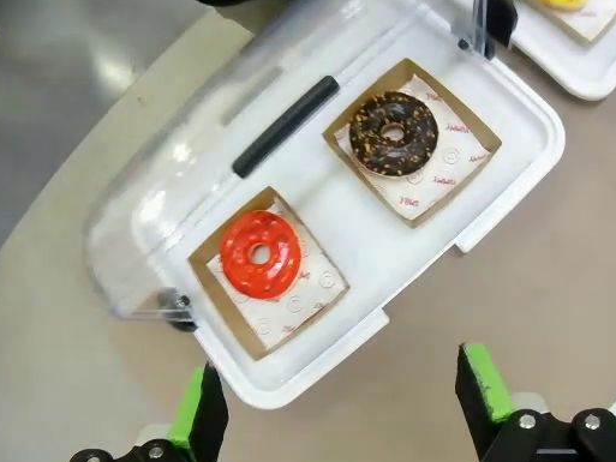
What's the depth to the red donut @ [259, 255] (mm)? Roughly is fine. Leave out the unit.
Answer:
460
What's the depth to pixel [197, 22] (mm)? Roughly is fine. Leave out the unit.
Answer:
1688
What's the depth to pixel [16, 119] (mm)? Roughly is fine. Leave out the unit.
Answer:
1936
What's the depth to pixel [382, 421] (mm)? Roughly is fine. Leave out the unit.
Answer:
432
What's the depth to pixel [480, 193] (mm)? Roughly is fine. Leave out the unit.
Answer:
427
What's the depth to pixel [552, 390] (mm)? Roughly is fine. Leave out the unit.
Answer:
386
